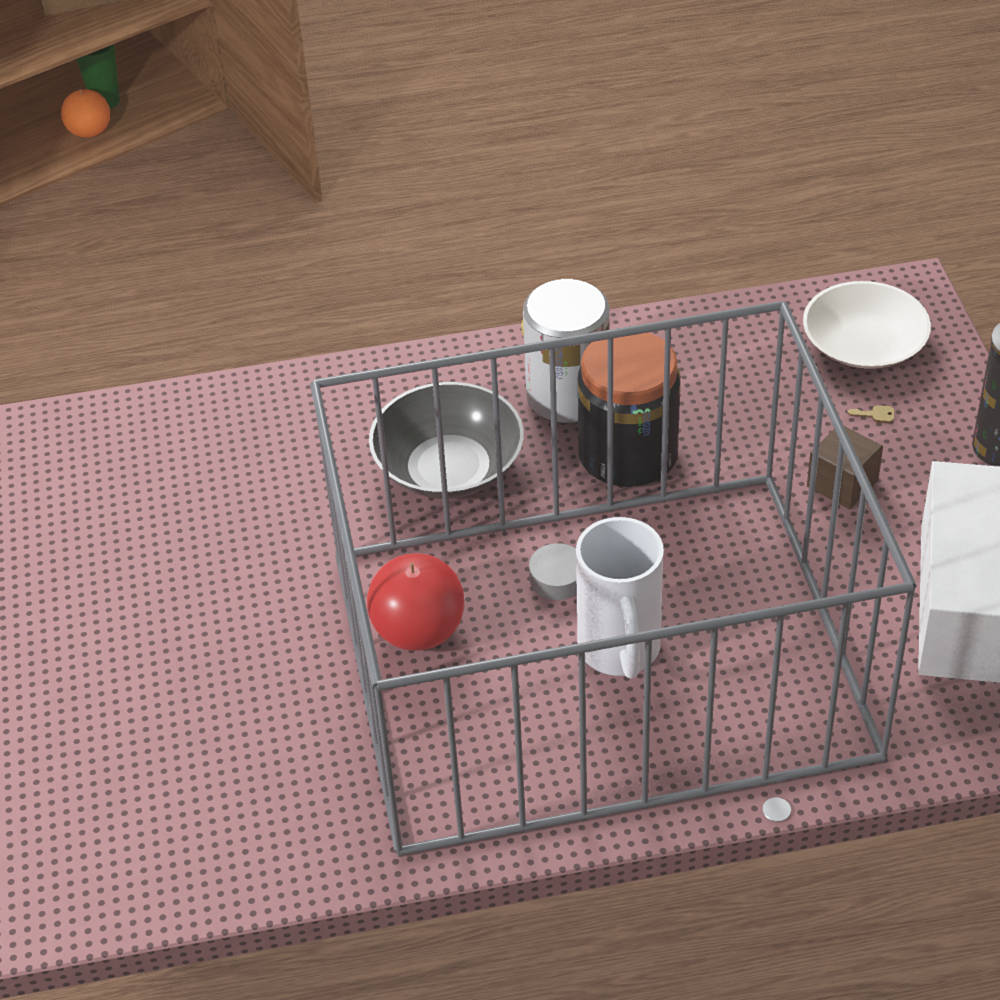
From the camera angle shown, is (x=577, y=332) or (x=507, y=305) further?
(x=507, y=305)

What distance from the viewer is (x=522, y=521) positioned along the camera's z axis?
1713 millimetres

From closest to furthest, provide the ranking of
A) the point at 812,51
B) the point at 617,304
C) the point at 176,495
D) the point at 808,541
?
the point at 808,541, the point at 176,495, the point at 617,304, the point at 812,51

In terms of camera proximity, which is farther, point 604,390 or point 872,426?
point 872,426

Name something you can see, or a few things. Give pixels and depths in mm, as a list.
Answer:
- bowl (866,324): 1869 mm
- cap (554,571): 1660 mm

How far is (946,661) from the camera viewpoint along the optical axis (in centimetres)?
157.9

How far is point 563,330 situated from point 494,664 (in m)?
0.45

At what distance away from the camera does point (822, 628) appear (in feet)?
5.35

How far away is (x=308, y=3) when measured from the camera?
11.735 feet

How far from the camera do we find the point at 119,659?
1.64 meters

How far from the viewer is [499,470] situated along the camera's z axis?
1.66m

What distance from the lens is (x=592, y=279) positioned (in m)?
3.05

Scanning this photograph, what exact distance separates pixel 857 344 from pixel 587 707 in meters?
0.48

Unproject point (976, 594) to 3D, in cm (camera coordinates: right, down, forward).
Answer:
(36.1, 7.2, 154.6)

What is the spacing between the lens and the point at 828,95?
3.33 metres

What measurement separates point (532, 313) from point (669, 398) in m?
0.14

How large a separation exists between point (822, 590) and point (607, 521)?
7.48 inches

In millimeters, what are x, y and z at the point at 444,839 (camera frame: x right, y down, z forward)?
(-41, 249, 1499)
